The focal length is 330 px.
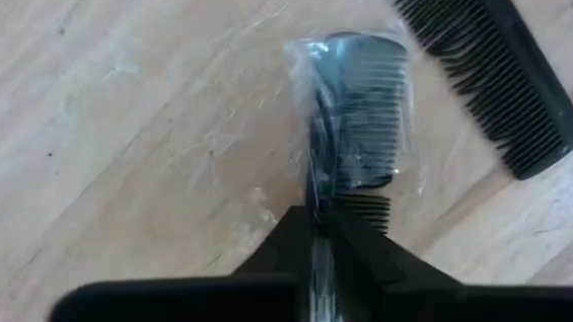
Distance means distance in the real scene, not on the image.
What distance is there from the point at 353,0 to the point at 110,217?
0.08 metres

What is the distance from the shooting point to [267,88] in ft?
0.26

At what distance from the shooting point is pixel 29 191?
0.09m

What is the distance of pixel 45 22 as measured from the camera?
0.250ft

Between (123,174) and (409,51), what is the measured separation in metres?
0.08

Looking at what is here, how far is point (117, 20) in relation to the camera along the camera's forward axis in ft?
0.25

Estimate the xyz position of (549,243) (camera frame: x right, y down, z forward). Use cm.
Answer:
(8.0, 2.5, 9.8)

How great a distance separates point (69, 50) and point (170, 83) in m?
0.03

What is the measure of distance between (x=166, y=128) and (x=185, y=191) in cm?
1.8

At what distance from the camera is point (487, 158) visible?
0.283ft

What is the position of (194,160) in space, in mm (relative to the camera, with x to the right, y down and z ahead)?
(-24, 0, 86)

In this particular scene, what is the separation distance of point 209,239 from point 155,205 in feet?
0.06

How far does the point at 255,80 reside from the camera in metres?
0.08

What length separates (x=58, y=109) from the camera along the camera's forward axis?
81 millimetres

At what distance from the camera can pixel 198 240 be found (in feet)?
0.30

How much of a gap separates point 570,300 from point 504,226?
0.07 metres

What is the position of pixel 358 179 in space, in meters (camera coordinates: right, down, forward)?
(0.019, 0.005, 0.088)

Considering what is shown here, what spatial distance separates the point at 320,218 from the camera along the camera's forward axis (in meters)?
0.09
